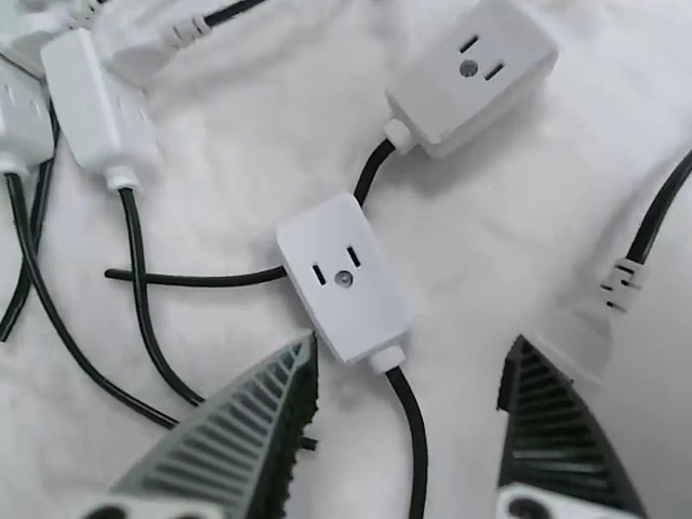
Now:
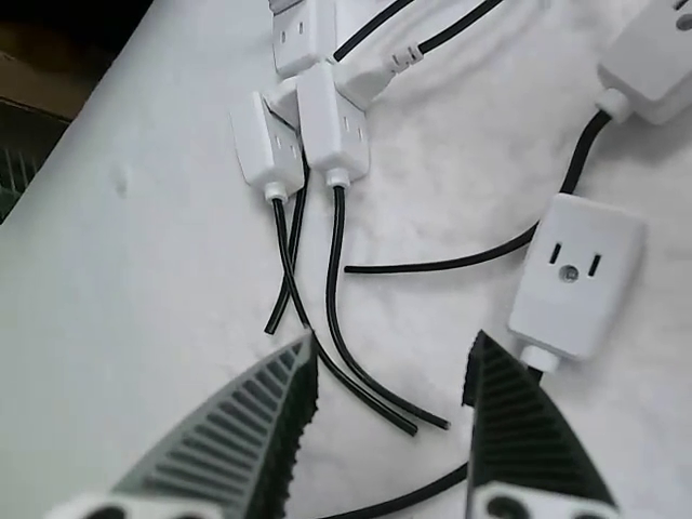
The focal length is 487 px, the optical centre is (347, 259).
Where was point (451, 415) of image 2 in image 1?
hidden
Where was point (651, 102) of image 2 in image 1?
[431, 143]
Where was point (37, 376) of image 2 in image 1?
out of view
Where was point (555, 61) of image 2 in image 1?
[349, 68]
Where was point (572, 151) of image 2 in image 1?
[359, 173]
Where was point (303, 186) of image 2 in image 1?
[50, 157]
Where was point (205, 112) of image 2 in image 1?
out of view
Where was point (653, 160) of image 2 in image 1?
[428, 193]
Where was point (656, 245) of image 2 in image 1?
[423, 276]
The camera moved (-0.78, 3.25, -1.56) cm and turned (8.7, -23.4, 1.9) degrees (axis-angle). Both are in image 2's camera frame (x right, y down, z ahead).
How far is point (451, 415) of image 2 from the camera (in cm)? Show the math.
Match in image 1: hidden, so can't triangulate
Estimated depth ≈ 18.5 cm
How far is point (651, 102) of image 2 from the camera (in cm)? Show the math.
Match in image 1: (431, 143)
Lens distortion: small
Corrected for the turn = (431, 143) rotated by (-8.7, 23.4, -1.9) degrees = (656, 200)
Disparity in y = 200 - 102 = 98 px
Pixels from centre = 200 - 259 = -59 px
Depth = (focal length · move down - pixels from centre · move ahead) / disparity = (487 · 3.25 - (-59) · (-1.56)) / 98 = (1582.75 - 92.04) / 98 = 1490.71 / 98 = 15.2 cm
